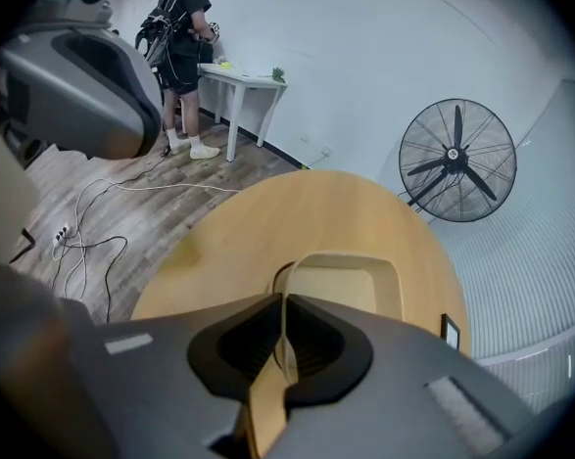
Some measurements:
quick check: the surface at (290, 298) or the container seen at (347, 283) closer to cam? The surface at (290, 298) is closer to the camera.
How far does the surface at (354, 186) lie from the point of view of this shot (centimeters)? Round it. 38 centimeters, roughly.
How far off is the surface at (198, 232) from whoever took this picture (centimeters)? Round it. Maybe 17 centimeters.
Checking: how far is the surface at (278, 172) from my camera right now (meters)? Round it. It's about 1.49 meters away.
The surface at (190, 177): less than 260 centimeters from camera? Yes
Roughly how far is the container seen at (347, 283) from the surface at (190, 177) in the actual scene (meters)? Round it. They're about 1.34 meters apart.
